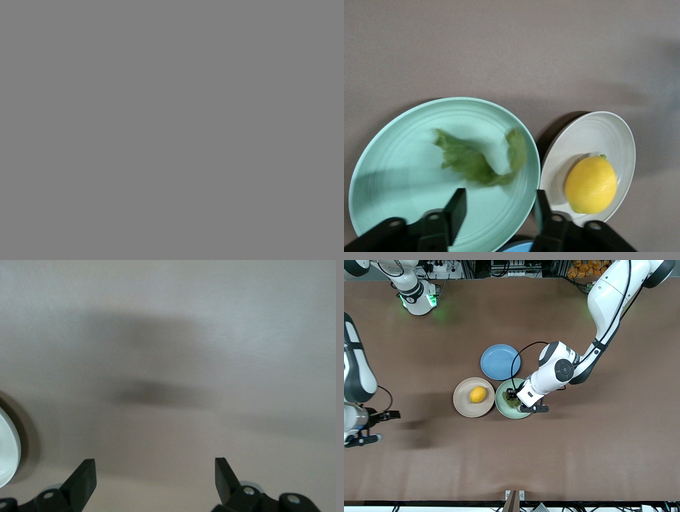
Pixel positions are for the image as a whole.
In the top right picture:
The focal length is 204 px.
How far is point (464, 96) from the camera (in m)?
0.226
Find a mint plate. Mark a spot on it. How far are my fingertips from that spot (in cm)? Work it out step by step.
Where the fingertips would meet: at (501, 205), depth ~ 16.4 cm
Mint plate: at (385, 156), depth ~ 19.1 cm
Forward = object depth - fingertip depth = 19.1 - 16.4 = 2.7 cm
Right of the fingertips ~ -11.1 cm
Down from the fingertips ~ -3.5 cm
Straight-line distance = sqrt(forward**2 + right**2 + down**2) = sqrt(2.7**2 + (-11.1)**2 + (-3.5)**2) = 11.9 cm
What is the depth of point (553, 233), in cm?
9.8
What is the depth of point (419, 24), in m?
0.195
